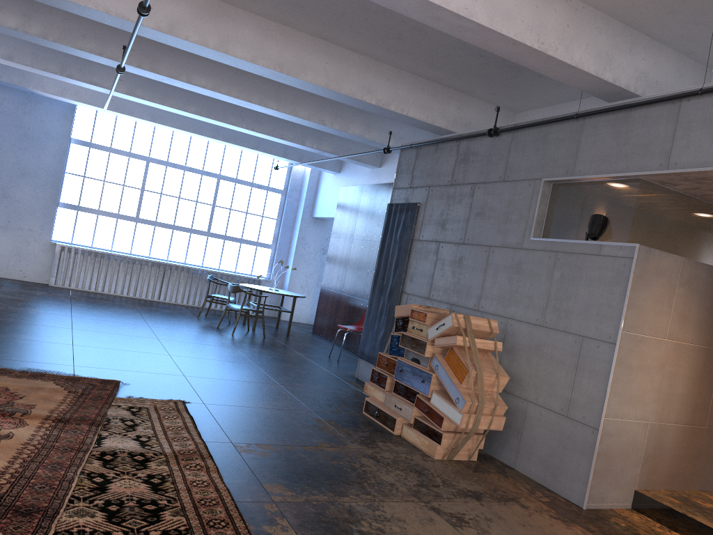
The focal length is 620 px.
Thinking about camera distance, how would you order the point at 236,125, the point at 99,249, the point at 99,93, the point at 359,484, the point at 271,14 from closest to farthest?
the point at 359,484 < the point at 271,14 < the point at 236,125 < the point at 99,93 < the point at 99,249

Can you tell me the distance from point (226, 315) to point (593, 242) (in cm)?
937

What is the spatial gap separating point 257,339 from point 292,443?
18.4 ft

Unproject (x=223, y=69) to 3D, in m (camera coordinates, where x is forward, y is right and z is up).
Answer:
(8.24, -2.13, 2.83)

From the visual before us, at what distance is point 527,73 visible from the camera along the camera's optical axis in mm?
6723

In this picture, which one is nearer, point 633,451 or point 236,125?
point 633,451

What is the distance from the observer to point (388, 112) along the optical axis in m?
7.52

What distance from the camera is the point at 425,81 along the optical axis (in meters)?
7.58

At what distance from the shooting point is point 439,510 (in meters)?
4.25

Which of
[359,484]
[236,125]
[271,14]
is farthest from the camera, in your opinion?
[236,125]

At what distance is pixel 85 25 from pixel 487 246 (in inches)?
217

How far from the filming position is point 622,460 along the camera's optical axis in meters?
5.04

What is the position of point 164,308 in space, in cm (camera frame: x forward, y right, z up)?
(1230, -435, -54)

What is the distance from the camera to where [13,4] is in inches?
280

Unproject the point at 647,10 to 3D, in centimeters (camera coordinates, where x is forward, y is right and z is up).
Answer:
(488, 209, 214)

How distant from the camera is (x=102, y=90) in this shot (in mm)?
9537

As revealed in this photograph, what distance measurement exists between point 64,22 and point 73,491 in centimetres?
617

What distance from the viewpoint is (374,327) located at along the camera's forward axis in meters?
8.44

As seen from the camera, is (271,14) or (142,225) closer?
(271,14)

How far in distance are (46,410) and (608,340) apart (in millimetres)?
4358

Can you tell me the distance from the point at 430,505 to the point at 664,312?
8.23 ft

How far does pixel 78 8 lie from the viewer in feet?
19.5

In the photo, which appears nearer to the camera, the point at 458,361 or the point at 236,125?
the point at 458,361
